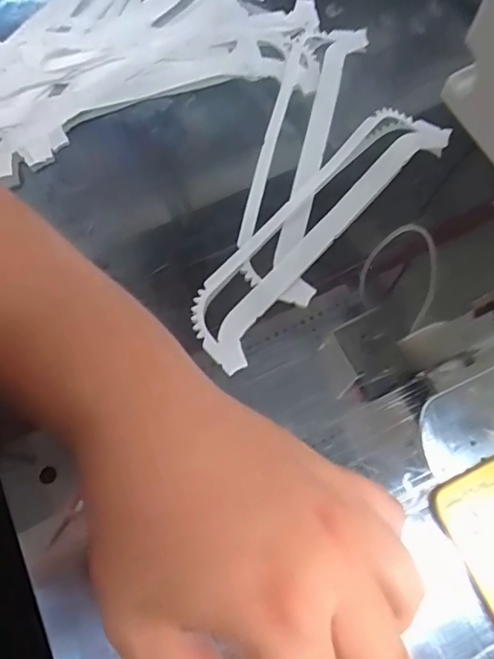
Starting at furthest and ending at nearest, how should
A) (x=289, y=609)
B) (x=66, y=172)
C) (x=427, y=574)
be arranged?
(x=66, y=172), (x=427, y=574), (x=289, y=609)

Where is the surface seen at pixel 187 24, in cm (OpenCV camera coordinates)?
(-4.0, -20.2, 32.7)

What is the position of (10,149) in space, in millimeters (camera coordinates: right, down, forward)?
(-143, -109, 298)

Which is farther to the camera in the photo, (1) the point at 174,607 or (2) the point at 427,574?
(2) the point at 427,574

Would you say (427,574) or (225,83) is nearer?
(427,574)

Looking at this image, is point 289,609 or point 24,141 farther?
point 24,141

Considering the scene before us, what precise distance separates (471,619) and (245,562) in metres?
0.146

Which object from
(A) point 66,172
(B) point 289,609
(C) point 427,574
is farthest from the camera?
(A) point 66,172

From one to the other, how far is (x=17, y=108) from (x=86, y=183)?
0.068 metres

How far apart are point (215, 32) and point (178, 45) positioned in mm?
26

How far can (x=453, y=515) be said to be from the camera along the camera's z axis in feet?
0.762

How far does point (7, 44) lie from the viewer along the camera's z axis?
12.43 inches

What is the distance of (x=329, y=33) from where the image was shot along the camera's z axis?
327 millimetres

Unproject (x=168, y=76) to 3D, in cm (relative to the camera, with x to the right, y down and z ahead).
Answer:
(-5.0, -16.1, 31.5)

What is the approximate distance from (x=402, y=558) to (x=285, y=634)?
0.202 feet

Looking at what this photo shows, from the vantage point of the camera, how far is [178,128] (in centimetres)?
30.8

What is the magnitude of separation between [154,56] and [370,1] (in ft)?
0.489

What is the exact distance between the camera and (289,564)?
0.463 ft

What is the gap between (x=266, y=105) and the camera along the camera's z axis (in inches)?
12.10

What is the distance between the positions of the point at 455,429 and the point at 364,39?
0.252 m

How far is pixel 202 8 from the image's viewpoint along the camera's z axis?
327 mm

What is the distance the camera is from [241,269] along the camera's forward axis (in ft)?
0.900

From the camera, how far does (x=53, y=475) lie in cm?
24.5
